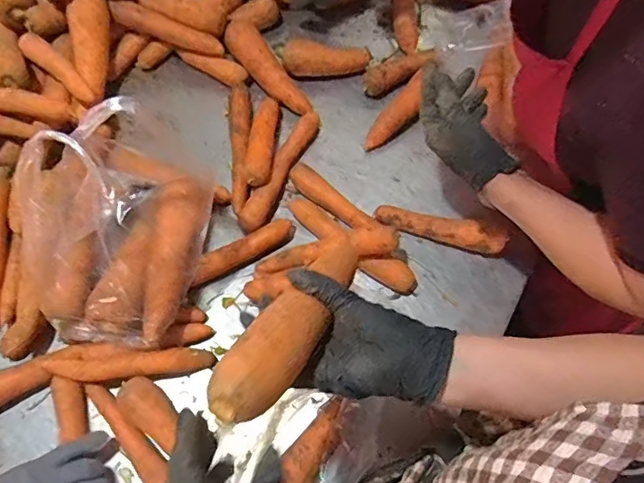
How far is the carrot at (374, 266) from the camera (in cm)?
70.7
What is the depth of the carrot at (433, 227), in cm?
71.5
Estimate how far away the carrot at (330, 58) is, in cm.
80.9
